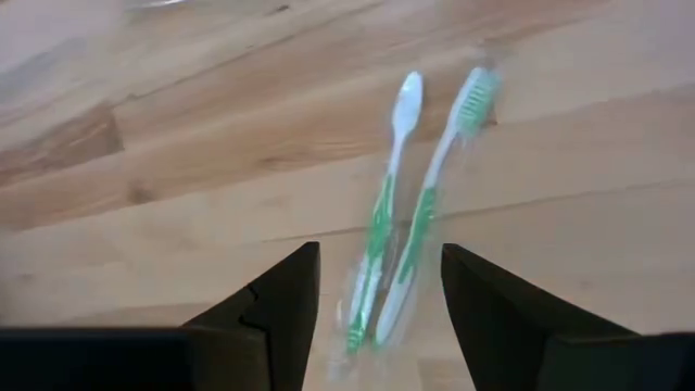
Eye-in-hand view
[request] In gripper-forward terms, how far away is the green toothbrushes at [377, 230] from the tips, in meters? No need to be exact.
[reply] 0.10
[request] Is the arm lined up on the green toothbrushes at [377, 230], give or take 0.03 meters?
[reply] Nope
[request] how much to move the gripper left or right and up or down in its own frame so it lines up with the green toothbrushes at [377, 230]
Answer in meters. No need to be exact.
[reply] right: 0.01, then down: 0.04
